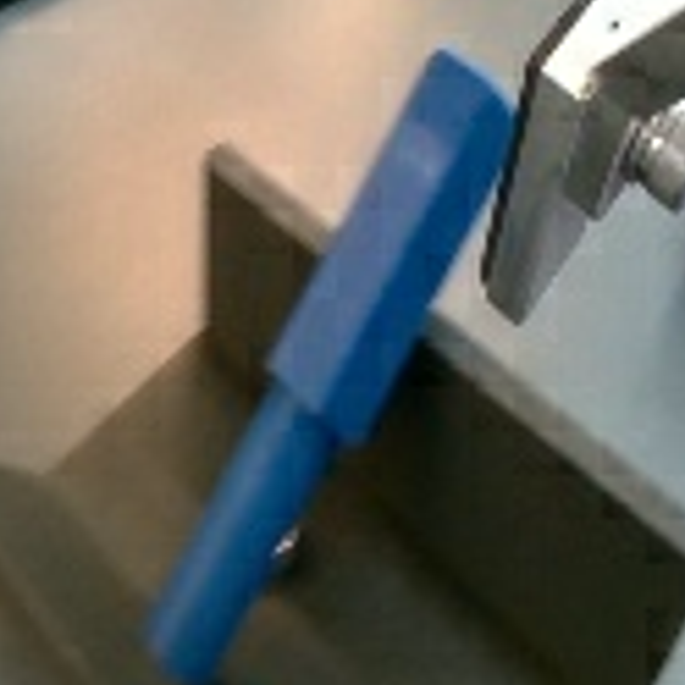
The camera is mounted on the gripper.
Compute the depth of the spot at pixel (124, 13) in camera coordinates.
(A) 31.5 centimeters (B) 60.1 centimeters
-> (A)
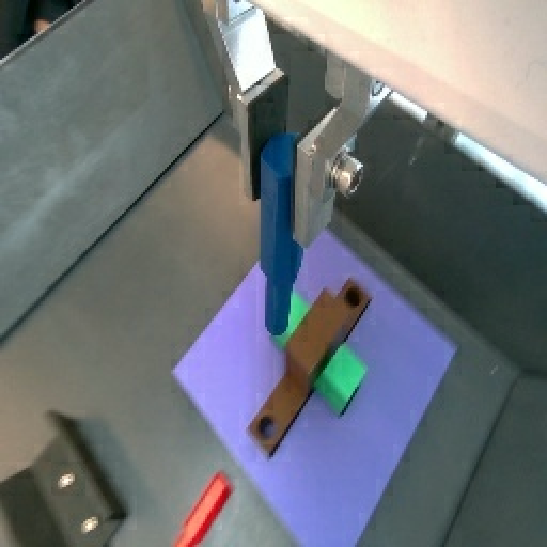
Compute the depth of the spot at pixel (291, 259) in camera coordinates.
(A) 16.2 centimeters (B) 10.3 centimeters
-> (A)
